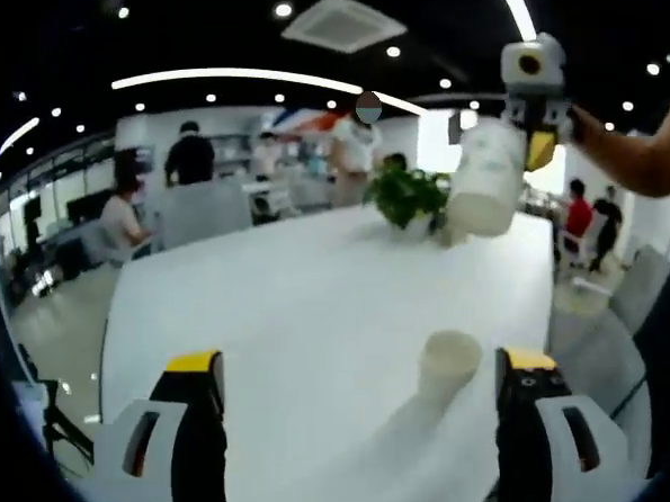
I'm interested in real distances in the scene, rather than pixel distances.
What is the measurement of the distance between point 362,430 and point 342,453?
42 mm

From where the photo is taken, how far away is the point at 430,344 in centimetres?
24.9

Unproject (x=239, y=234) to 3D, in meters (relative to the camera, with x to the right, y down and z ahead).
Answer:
(-0.443, -0.075, 1.049)

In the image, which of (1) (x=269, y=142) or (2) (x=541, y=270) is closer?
(2) (x=541, y=270)

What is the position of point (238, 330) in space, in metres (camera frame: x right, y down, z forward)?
(-0.197, 0.158, 0.438)

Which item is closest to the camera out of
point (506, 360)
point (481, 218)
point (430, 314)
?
point (506, 360)

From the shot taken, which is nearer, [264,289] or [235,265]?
[264,289]

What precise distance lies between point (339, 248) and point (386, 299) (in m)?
0.352

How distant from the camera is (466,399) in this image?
264mm

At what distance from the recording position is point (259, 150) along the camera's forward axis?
4549 mm

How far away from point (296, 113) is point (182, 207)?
5219mm

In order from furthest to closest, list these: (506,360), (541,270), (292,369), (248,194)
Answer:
(248,194), (541,270), (292,369), (506,360)

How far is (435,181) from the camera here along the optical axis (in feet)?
2.628

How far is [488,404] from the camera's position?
24.4 centimetres

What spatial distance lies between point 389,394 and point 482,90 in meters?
5.306

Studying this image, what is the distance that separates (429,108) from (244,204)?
5898mm

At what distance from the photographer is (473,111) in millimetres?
4261

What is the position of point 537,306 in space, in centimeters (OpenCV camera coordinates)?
(50.9, 14.4, 43.6)

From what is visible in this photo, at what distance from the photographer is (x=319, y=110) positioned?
17.528 feet

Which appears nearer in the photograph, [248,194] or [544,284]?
[544,284]

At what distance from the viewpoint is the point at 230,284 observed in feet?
2.027

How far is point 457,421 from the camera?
23.2 cm

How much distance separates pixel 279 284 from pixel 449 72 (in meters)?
4.593
